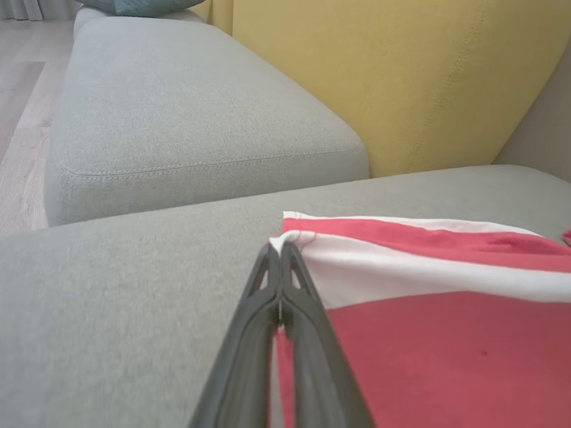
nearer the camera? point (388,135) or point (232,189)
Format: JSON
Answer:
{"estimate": "point (232,189)"}
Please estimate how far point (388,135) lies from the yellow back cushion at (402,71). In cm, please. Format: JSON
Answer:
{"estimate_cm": 12}
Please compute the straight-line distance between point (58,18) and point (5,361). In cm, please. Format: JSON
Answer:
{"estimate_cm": 350}
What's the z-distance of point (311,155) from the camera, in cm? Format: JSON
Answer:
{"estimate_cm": 51}
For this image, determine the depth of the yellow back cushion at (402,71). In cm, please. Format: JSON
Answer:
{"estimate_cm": 54}
